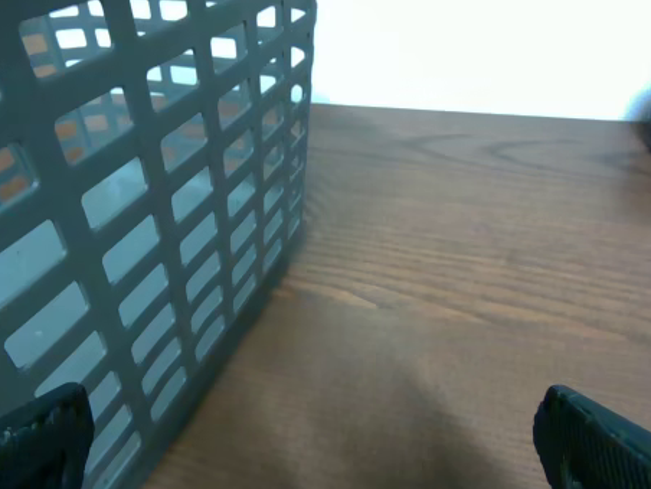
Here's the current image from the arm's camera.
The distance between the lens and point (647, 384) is 276 millimetres.
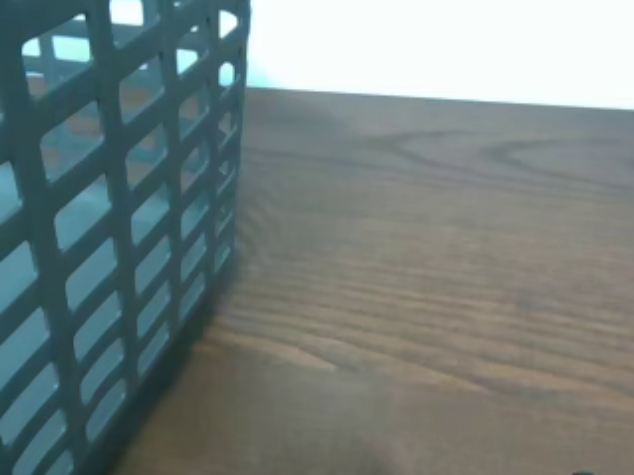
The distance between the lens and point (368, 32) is 580 millimetres.
